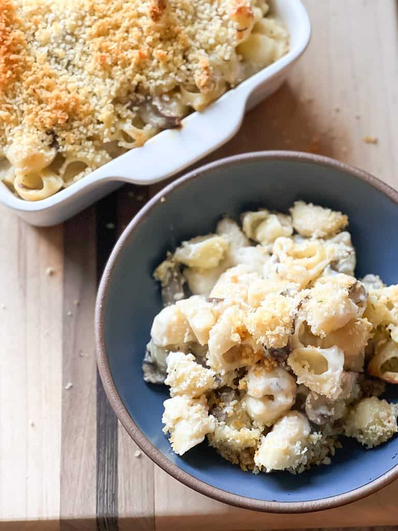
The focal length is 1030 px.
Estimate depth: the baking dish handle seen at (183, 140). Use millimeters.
The baking dish handle seen at (183, 140) sits about 569 millimeters away.
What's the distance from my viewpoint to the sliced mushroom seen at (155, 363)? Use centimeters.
Roughly 56.4 centimeters from the viewpoint.
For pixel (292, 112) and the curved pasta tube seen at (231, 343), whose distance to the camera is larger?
Pixel (292, 112), by depth.
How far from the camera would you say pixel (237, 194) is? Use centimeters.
I'd say 58.6 centimeters.
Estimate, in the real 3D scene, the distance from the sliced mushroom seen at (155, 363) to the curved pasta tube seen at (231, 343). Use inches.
Around 2.5 inches.
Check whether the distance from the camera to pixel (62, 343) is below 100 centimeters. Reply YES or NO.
YES
